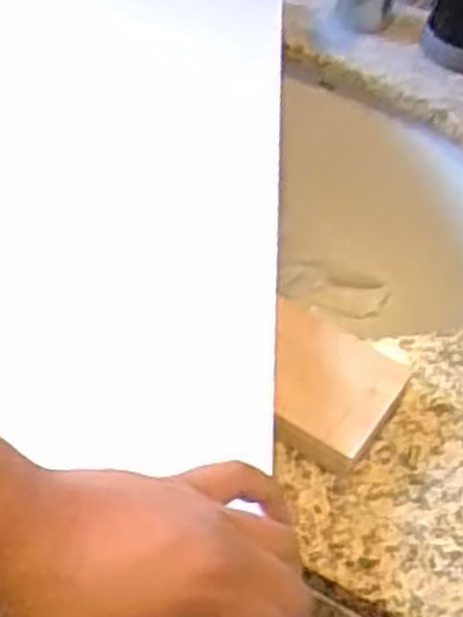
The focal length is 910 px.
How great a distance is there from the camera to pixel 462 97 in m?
0.780

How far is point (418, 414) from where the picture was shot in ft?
1.723

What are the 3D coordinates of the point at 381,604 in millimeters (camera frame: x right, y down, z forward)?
(72, 142, 442)

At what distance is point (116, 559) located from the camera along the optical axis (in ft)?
1.047

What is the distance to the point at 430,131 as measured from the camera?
2.516ft

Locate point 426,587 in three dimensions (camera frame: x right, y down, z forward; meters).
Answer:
(0.094, 0.136, 0.448)

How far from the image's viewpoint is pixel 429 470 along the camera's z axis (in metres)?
0.497

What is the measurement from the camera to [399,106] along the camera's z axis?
0.787 metres

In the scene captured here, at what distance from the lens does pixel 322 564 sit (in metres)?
0.450

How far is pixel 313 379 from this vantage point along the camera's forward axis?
0.511 metres

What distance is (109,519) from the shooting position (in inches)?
13.02
